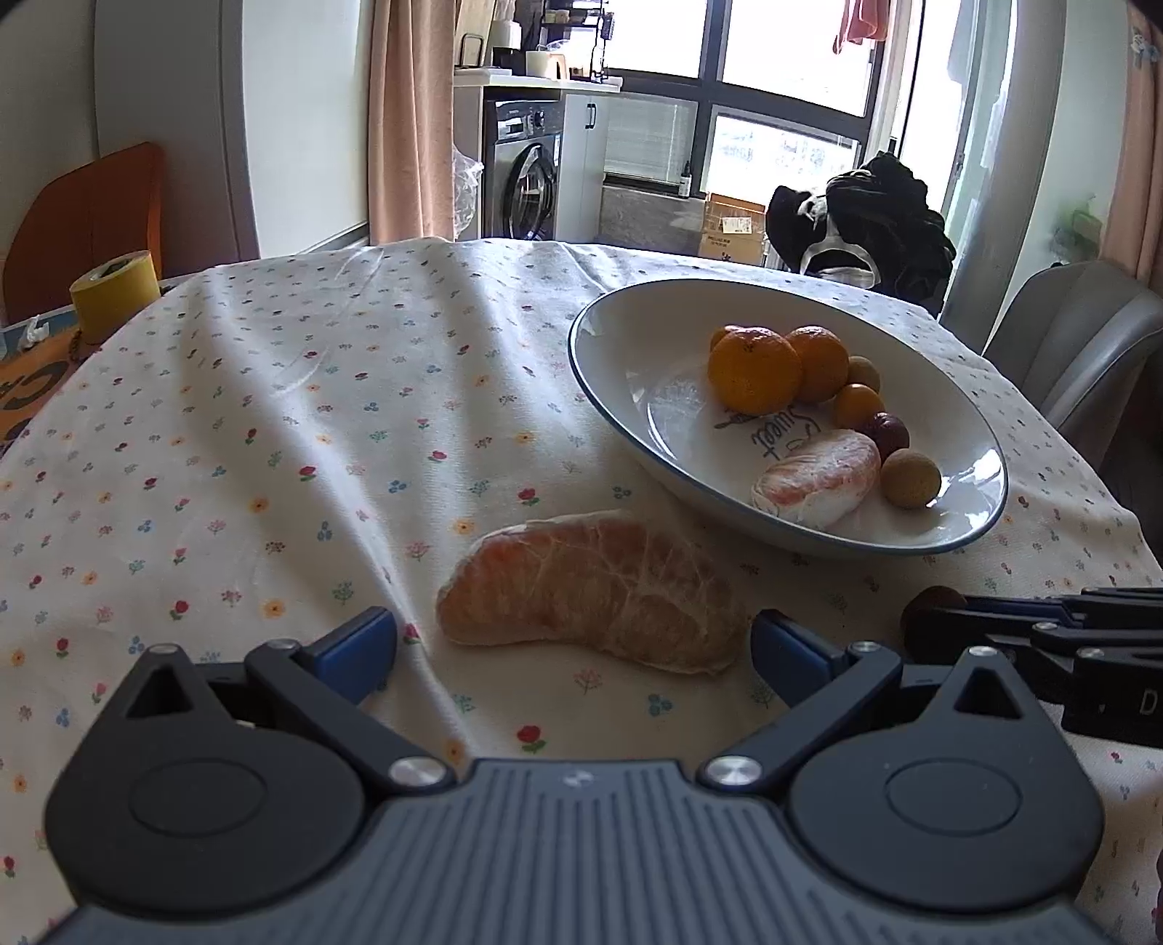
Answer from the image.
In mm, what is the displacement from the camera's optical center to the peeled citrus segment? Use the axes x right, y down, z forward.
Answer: (5, 33, 154)
